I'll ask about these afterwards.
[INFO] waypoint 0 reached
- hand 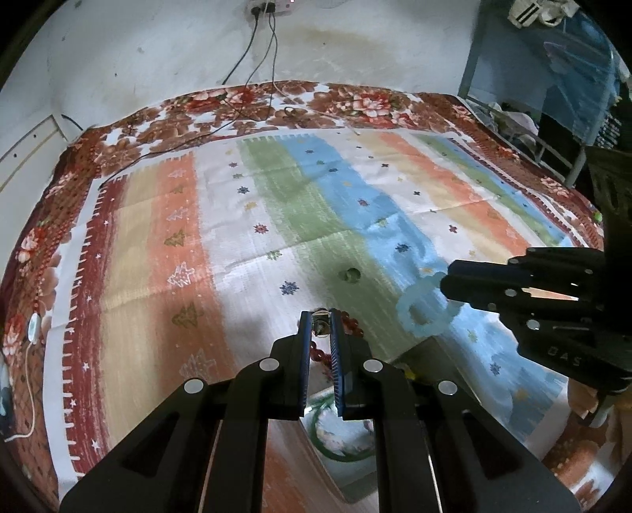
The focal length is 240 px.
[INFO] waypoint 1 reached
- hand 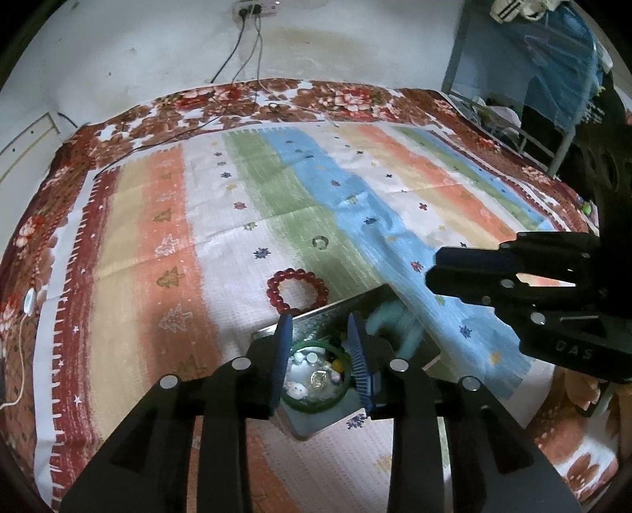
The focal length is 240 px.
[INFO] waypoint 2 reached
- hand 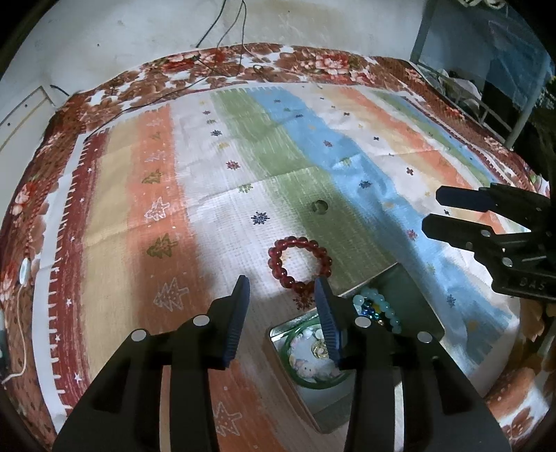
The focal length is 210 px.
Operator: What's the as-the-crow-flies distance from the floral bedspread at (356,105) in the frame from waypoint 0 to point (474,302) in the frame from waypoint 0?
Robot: 942 mm
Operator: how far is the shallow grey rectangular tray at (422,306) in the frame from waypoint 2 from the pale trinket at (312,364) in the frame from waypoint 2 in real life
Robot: 118 mm
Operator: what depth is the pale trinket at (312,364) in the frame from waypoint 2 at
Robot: 174 mm
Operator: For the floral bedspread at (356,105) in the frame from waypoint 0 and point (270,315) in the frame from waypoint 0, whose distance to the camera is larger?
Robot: the floral bedspread at (356,105) in the frame from waypoint 0
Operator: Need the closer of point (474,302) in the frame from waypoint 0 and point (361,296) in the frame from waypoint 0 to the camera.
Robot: point (474,302) in the frame from waypoint 0
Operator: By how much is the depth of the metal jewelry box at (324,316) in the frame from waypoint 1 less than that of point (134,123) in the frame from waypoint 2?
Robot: 184 mm
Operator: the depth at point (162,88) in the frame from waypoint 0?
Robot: 624 mm
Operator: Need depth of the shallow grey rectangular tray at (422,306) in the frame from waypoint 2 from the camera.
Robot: 160 mm
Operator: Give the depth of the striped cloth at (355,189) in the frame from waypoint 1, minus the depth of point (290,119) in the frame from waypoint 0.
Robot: -246 mm
